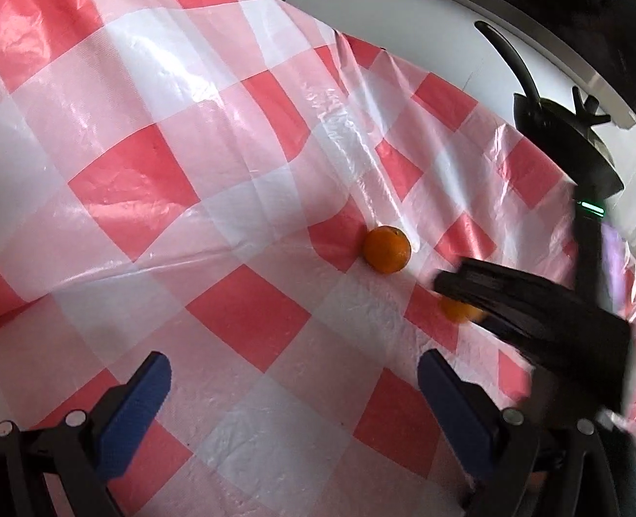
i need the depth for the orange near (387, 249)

Approximately 9.3 inches.

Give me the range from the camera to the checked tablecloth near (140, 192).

Estimated at 5.1 inches.

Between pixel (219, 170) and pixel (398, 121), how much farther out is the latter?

Approximately 5.0 inches.

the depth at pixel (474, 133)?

I'd say 9.8 inches.

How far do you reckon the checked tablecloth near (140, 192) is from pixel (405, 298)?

About 8.2 inches, straight-line.

